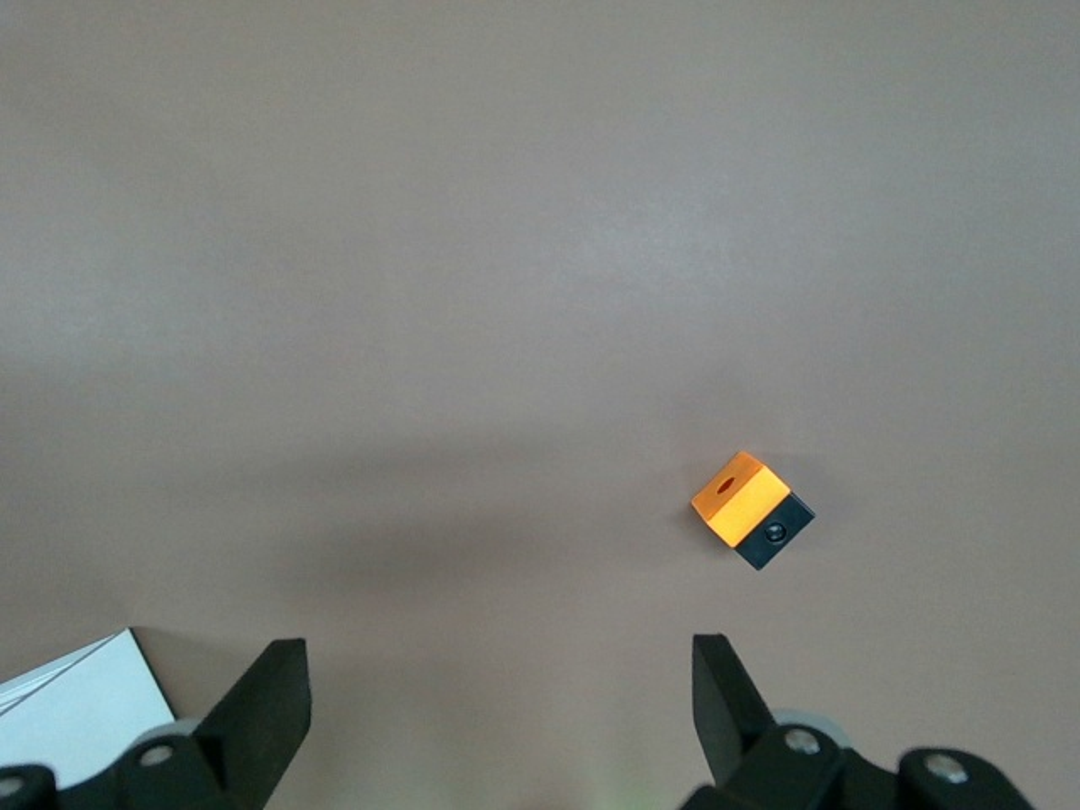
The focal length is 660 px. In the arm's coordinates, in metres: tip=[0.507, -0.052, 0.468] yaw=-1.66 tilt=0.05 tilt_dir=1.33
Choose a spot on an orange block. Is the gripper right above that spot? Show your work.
Orange block: at (753, 508)
Where the gripper would land: (552, 416)
Offset right in the picture: about 0.175 m
Offset up in the picture: about -0.073 m
Picture right, in the arm's axes = (cos(yaw), sin(yaw)) = (cos(-1.66), sin(-1.66)) = (-0.089, -0.996)
Picture up, in the arm's axes = (-sin(yaw), cos(yaw)) = (0.996, -0.089)
Move = offset right * picture right + offset up * picture up = 0.175 * (-0.089, -0.996) + (-0.073) * (0.996, -0.089) = (-0.088, -0.168) m
New position = tip + move = (0.507, -0.052) + (-0.088, -0.168) = (0.419, -0.220) m
Length of the move = sqrt((-0.088)^2 + (-0.168)^2) = 0.190 m
Lined up (within 0.02 m)? 0.190 >= 0.02, so no
